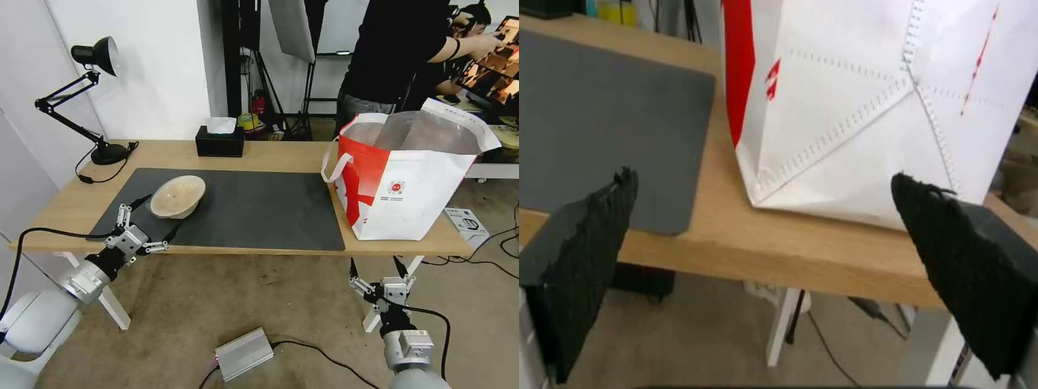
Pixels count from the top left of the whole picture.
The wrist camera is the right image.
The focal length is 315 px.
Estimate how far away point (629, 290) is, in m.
1.18
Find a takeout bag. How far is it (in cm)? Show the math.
Pixel: (851, 71)
Opposite edges: (726, 89), (1030, 89)
Size in pixels = 1030 - 726 = 304 px
Physical size ≈ 23.2 cm
Distance = focal length × physical size / size in pixels = 315 × 23.2 / 304 = 24.0 cm
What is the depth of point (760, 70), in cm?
23.0
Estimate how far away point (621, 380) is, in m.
0.94
